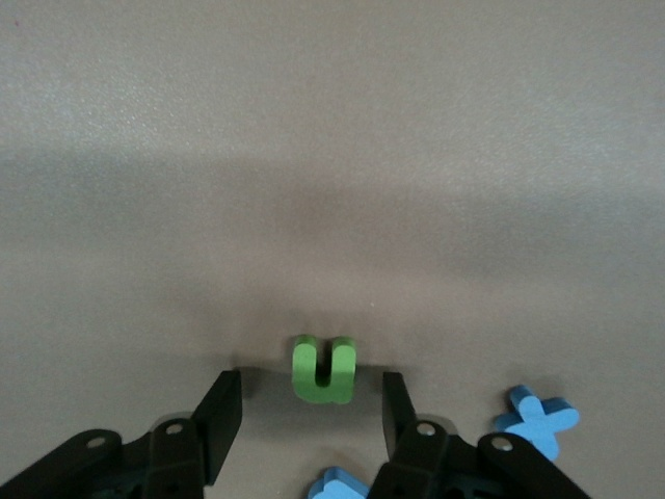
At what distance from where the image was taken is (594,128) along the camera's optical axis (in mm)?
138

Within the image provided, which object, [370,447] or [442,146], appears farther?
[370,447]

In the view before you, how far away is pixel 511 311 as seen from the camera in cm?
15.1

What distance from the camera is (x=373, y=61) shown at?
0.438 feet

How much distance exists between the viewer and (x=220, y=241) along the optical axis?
0.145 metres

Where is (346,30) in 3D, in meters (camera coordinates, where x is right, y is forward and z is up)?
(0.004, 0.131, 0.073)

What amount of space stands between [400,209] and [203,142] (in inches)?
2.85

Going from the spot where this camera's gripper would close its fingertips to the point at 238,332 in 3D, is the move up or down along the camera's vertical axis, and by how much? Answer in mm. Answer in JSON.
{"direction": "up", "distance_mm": 33}

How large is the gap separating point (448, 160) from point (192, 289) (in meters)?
0.103

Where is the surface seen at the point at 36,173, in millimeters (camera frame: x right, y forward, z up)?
(-105, 140, 28)

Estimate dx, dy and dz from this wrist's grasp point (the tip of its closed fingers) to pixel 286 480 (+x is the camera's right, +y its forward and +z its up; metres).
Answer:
(-0.010, 0.000, -0.031)

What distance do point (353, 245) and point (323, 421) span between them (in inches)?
2.82

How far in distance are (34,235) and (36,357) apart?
4.8cm

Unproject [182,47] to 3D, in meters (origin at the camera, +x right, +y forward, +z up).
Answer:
(-0.051, 0.132, 0.068)

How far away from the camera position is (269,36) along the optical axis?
13.2cm

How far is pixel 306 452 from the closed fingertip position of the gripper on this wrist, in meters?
0.018

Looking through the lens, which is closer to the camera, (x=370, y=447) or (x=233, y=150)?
(x=233, y=150)

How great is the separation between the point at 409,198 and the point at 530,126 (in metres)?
0.048

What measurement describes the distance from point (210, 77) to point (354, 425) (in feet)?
0.457

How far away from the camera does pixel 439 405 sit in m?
0.158

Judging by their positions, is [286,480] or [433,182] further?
[286,480]

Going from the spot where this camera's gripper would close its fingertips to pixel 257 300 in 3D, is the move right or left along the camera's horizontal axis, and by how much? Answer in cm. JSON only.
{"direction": "left", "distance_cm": 1.9}

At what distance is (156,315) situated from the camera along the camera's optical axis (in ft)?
0.493

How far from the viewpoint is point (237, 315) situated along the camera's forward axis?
150 millimetres

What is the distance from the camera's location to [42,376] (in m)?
0.155
